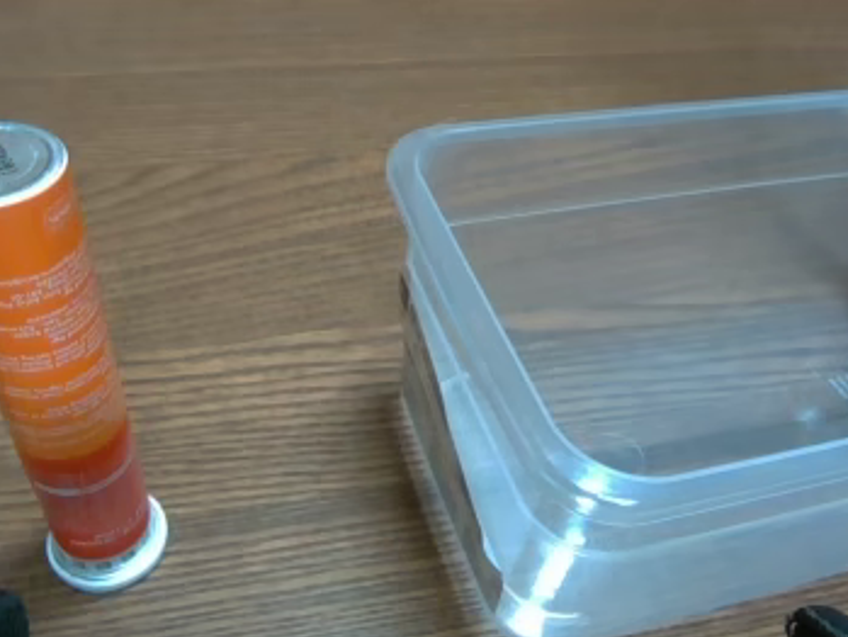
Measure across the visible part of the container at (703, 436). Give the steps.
Real size: about 15.7 cm
Opposite edges: (724, 103), (831, 573)
Size in the image = sqrt((831 - 724)^2 + (573 - 103)^2) = 482 px
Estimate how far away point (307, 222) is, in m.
0.353
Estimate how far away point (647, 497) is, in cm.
17.3
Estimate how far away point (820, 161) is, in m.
0.298
